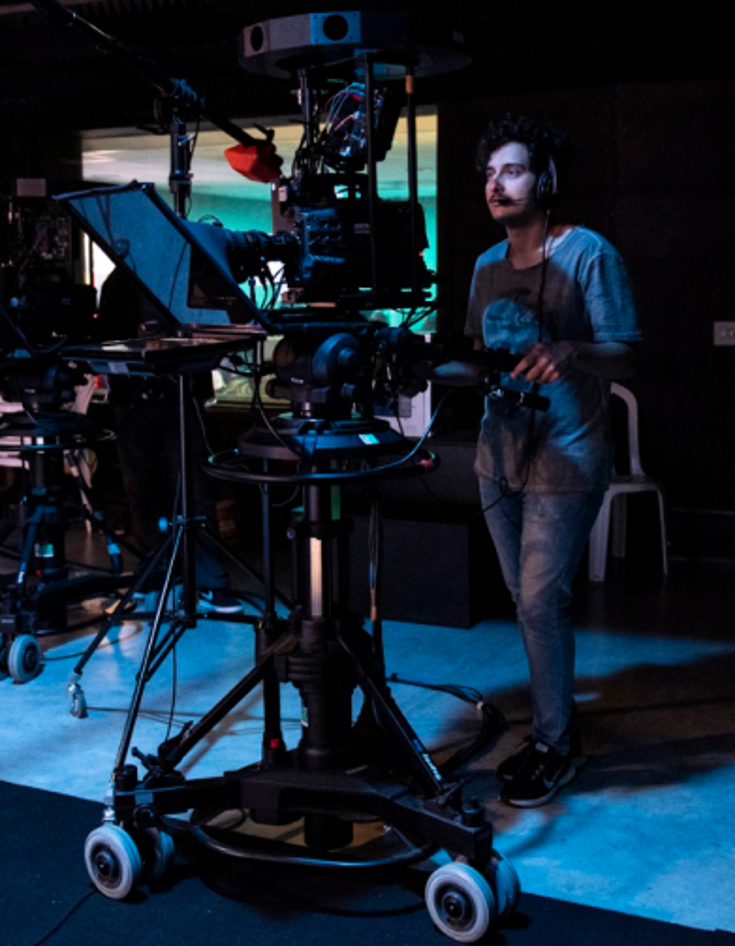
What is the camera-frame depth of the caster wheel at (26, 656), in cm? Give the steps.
Edge pixels: (24, 633), (24, 683)
Physical size across the view ≈ 16.6 cm
Apparent size = 683 - 633 = 50 px
Focal length ≈ 1210 px
Distance from the camera = focal length × physical size / apparent size = 1210 × 16.6 / 50 = 401.7 cm
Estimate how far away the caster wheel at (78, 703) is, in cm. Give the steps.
Edge pixels: (78, 683), (78, 718)
Physical size across the view ≈ 10.8 cm
Apparent size = 718 - 683 = 35 px
Distance from the camera = focal length × physical size / apparent size = 1210 × 10.8 / 35 = 373.4 cm
